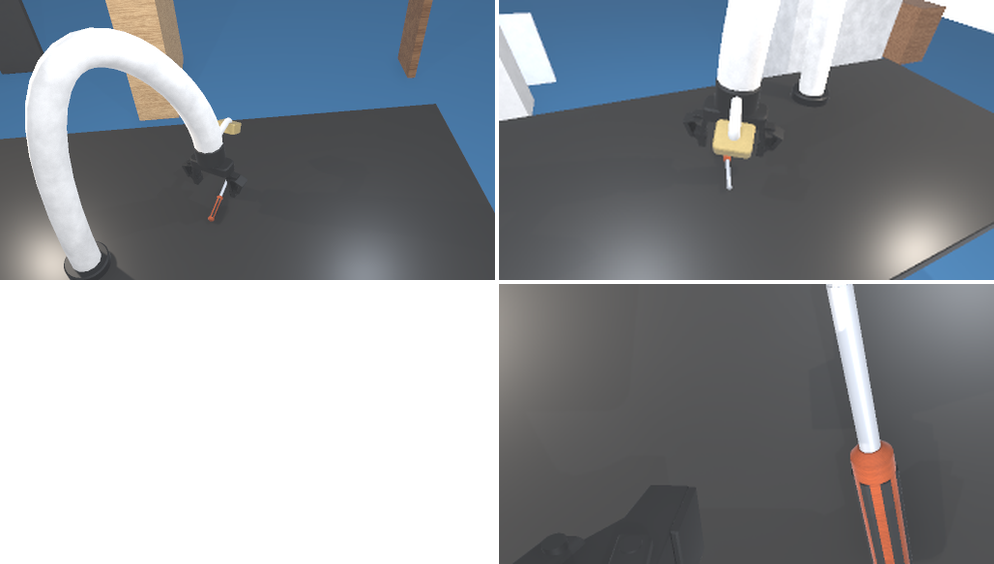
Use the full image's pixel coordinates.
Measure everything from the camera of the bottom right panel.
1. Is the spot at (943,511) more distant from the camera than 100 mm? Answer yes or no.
yes
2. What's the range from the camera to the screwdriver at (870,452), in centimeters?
approximately 13.5 cm
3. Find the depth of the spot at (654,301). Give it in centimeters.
approximately 12.7 cm
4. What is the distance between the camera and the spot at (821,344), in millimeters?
approximately 128 mm
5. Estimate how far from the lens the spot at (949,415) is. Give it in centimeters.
approximately 13.7 cm
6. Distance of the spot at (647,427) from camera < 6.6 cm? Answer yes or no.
no
